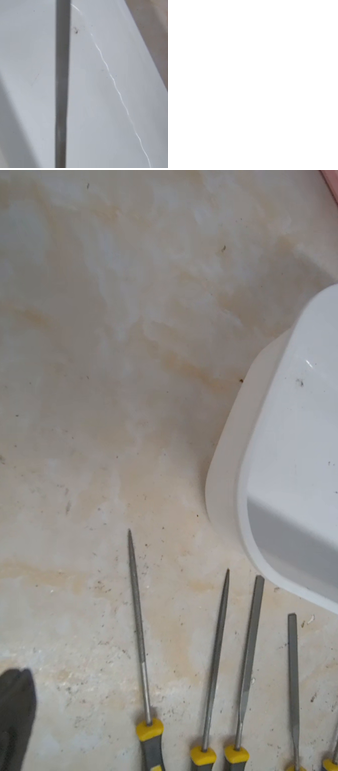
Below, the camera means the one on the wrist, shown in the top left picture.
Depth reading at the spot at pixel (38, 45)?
233 mm
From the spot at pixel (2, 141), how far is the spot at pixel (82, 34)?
129 mm
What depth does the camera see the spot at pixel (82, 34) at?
236 mm
